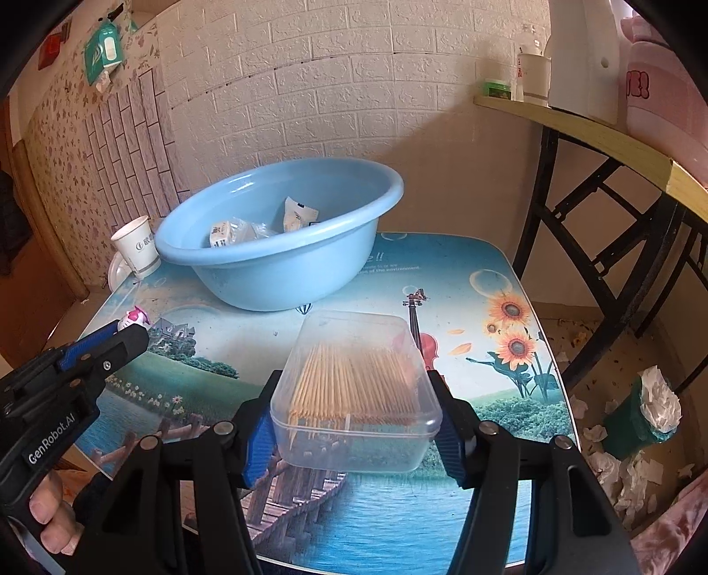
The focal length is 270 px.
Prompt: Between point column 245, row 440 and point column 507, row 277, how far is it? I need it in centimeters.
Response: approximately 29.4 cm

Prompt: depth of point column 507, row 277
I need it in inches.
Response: approximately 10.6 in

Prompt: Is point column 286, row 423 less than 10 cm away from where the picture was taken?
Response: yes

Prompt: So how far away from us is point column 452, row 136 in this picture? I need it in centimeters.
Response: approximately 55.0 cm

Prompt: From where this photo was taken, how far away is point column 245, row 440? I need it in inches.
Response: approximately 2.7 in

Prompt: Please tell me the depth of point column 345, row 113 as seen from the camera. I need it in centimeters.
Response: approximately 55.4 cm

